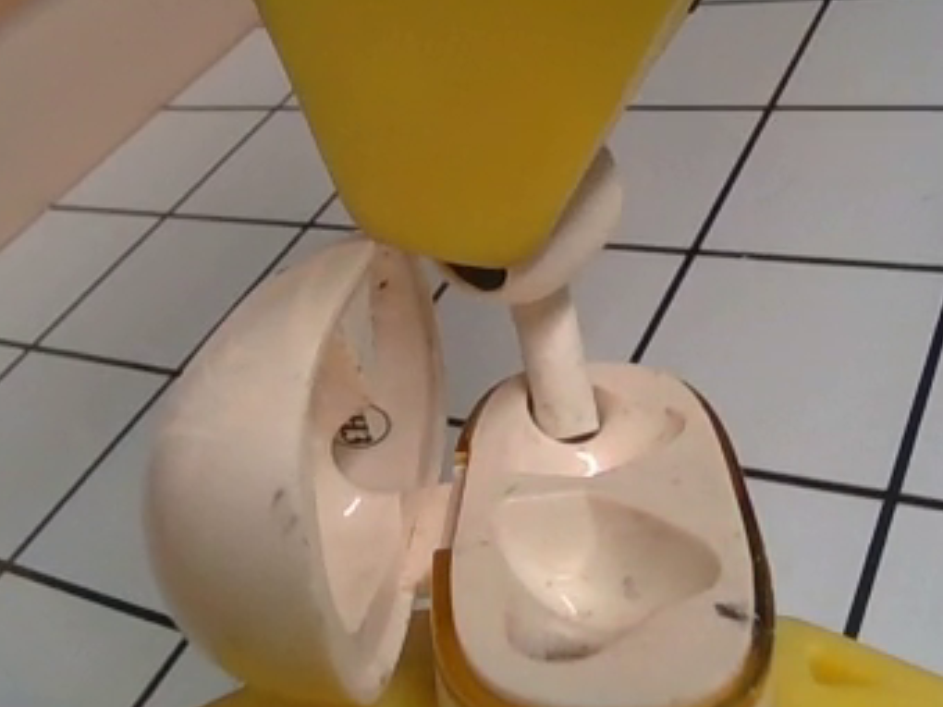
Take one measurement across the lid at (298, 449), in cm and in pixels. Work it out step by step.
Physical size ≈ 3.0 cm
Edge pixels: (298, 264), (298, 700)
Size in pixels = 700 - 264 = 436 px
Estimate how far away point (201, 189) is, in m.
0.588
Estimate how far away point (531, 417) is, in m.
0.092
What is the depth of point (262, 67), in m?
0.692
